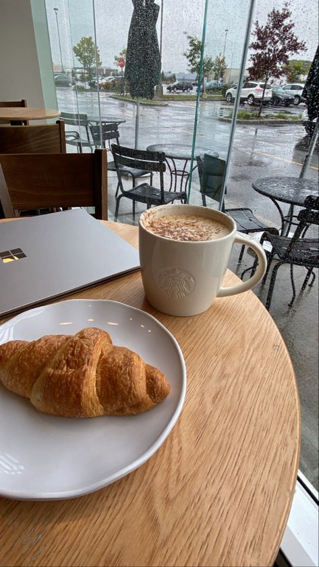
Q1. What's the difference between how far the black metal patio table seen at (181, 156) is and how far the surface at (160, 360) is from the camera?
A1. 7.3ft.

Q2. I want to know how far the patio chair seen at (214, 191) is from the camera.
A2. 9.5ft.

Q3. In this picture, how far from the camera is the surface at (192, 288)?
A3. 2.9ft.

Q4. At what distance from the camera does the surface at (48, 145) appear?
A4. 8.4ft.

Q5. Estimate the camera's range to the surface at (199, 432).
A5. 2.4ft.

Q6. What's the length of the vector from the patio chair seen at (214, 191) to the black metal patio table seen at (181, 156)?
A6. 1.3ft.

